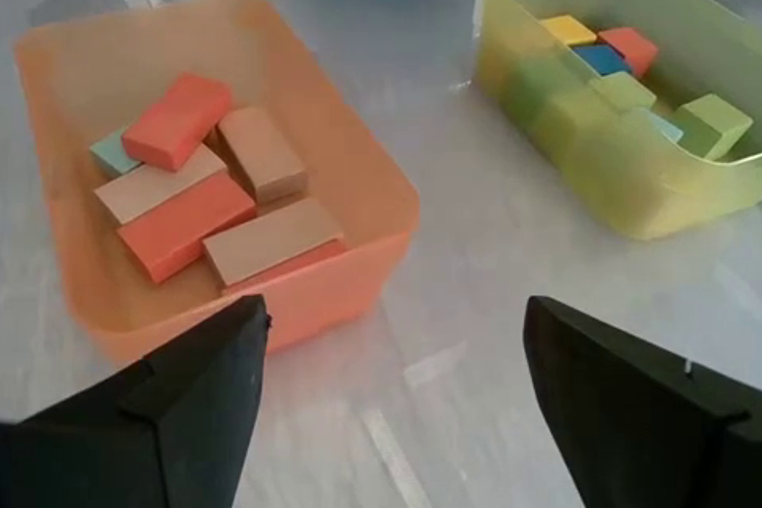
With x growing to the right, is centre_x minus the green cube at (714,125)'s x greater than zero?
no
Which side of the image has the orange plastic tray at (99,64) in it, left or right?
left
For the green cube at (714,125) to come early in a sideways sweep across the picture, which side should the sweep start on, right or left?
right
